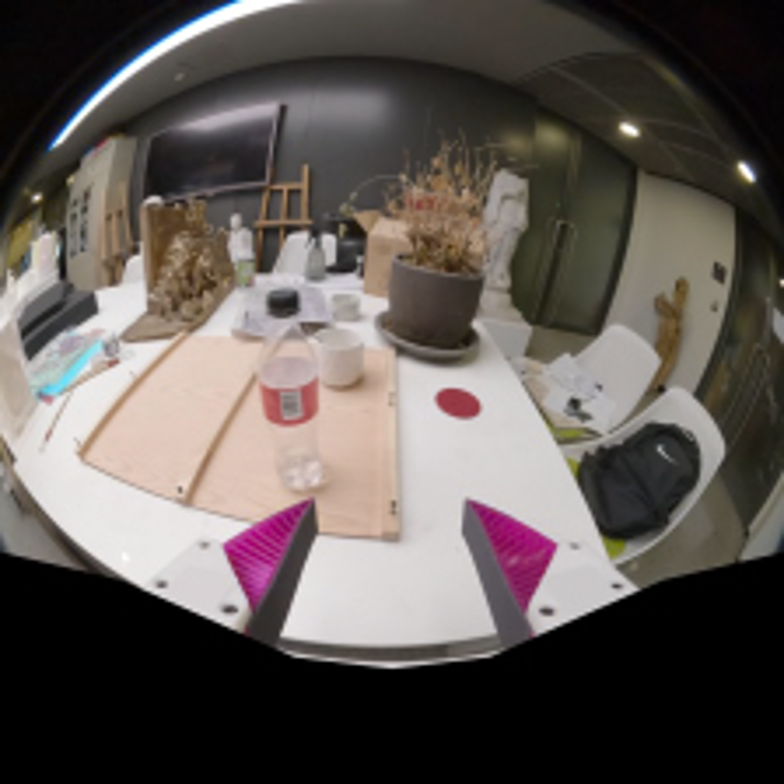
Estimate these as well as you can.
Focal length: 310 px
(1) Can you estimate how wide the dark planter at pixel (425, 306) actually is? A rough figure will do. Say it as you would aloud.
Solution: nineteen centimetres
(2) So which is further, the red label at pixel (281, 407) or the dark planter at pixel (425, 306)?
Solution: the dark planter
